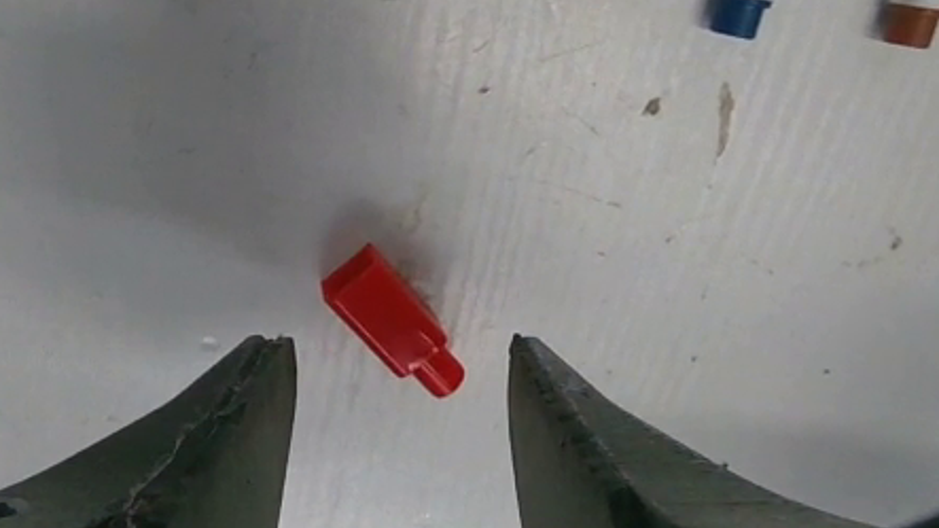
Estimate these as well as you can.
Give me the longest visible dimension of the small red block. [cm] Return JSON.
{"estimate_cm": 3.4}
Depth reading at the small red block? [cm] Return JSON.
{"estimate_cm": 16.1}
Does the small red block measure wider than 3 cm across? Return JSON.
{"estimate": false}
